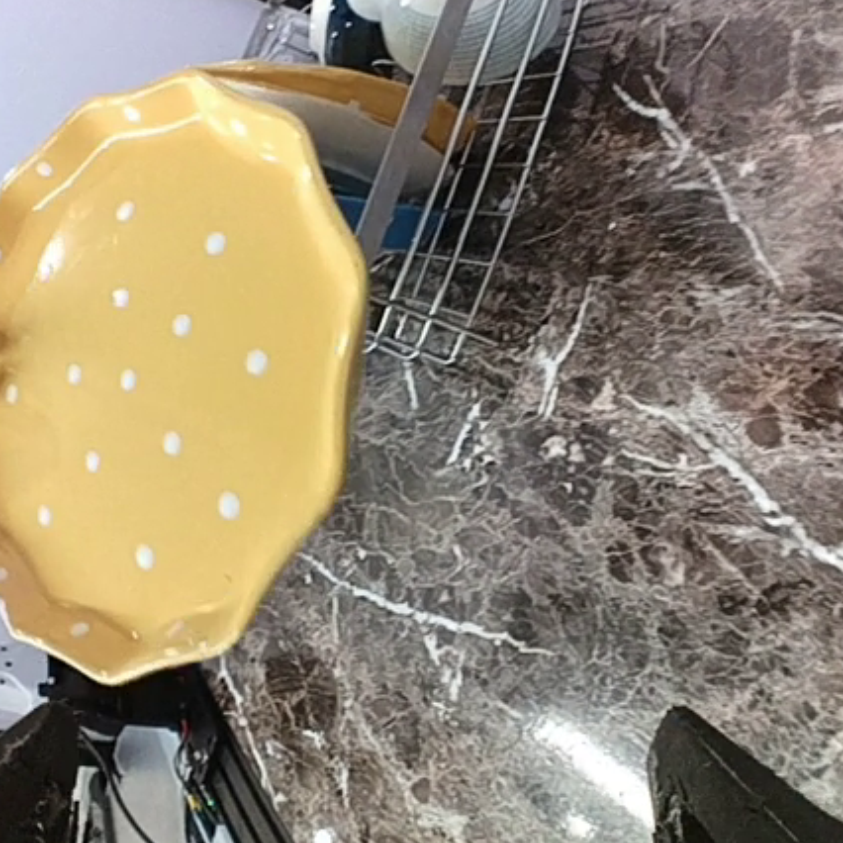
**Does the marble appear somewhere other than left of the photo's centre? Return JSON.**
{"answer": "yes"}

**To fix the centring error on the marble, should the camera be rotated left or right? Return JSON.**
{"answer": "right"}

